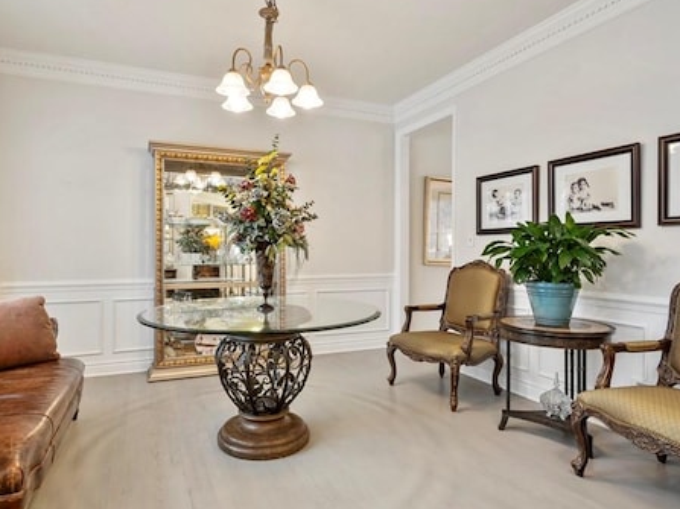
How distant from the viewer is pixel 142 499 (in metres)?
1.92

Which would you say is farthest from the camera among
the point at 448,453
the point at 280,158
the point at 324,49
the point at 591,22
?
the point at 280,158

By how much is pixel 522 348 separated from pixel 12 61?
477 cm

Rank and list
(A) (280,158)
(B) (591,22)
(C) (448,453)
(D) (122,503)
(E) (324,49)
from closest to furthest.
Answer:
1. (D) (122,503)
2. (C) (448,453)
3. (B) (591,22)
4. (E) (324,49)
5. (A) (280,158)

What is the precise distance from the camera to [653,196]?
8.83 feet

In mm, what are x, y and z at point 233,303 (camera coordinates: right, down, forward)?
(-765, 346, 3035)

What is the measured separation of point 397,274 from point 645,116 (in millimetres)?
2849

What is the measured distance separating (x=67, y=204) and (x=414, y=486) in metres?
3.53

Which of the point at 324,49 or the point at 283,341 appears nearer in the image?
the point at 283,341

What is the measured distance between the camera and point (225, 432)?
2475 millimetres

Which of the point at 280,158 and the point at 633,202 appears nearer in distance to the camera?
the point at 633,202

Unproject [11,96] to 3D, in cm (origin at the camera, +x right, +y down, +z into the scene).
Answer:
(-277, -133, 347)

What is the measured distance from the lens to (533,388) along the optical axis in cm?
341

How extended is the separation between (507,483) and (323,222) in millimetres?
3116

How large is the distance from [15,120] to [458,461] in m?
4.20

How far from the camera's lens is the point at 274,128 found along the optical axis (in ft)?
14.5

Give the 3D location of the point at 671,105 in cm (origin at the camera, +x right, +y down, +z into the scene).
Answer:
(189, -86, 259)

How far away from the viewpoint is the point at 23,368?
2.36 metres

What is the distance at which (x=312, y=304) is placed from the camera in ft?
9.76

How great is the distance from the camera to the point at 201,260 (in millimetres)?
4025

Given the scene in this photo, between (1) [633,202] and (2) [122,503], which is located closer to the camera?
(2) [122,503]

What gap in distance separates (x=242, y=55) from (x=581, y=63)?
101 inches

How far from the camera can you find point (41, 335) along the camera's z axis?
250 cm
